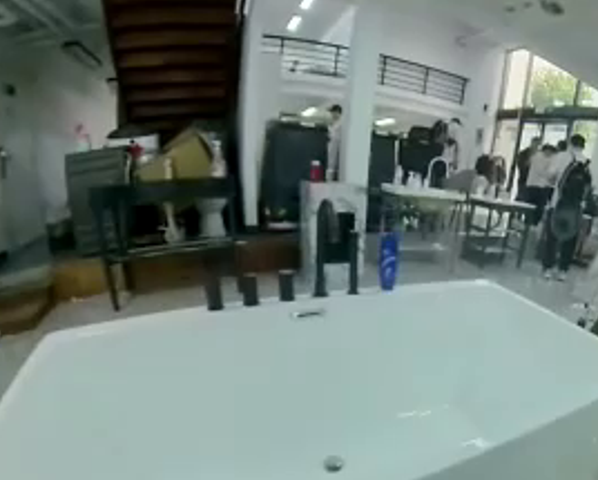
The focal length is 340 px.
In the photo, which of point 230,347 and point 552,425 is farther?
point 230,347

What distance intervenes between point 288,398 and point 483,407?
703mm

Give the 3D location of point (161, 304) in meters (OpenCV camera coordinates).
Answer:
(-1.047, 0.435, 2.687)

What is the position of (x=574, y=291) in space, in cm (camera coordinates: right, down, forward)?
(282.3, 37.3, 275.9)

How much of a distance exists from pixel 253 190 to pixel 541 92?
4.107 m

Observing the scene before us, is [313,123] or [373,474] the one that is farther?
[313,123]

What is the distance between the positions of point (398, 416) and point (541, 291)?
8.553ft

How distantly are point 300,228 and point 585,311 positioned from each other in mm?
2784

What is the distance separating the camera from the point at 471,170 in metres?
3.824

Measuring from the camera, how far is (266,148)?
3485 mm

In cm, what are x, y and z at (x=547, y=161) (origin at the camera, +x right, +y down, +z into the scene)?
(284.8, -116.7, 349.9)

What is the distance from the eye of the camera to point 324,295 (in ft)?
3.541

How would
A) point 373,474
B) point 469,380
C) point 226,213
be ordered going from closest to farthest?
point 373,474
point 469,380
point 226,213

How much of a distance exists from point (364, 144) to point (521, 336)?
257.1 cm

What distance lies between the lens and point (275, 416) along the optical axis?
0.986 meters

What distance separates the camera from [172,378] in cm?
91.7

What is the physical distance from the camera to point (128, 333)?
91.9 centimetres

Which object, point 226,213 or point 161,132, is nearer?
point 226,213

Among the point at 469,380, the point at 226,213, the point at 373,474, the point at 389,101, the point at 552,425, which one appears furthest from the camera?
the point at 389,101

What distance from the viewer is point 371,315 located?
1032mm

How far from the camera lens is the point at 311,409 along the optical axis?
1.009 m

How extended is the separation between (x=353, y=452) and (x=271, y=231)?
2.594m

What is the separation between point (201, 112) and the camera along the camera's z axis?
4.382m
